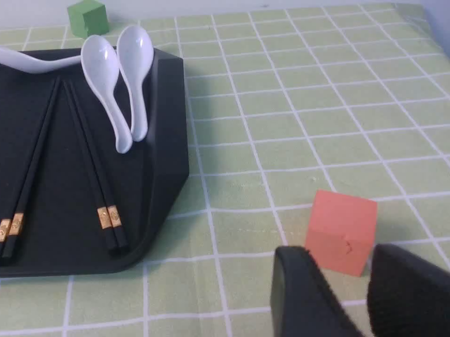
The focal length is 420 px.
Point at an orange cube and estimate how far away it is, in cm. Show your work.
Location: (341, 230)
Endpoints: (332, 270), (349, 195)
Apparent size = √((349 - 332)² + (270 - 195)²) = 77 px
True size ≈ 4.8 cm
Depth = focal length · true size / apparent size = 420 · 4.8 / 77 = 26.2 cm
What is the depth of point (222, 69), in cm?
46.0
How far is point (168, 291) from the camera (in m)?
0.27
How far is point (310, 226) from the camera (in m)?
0.26
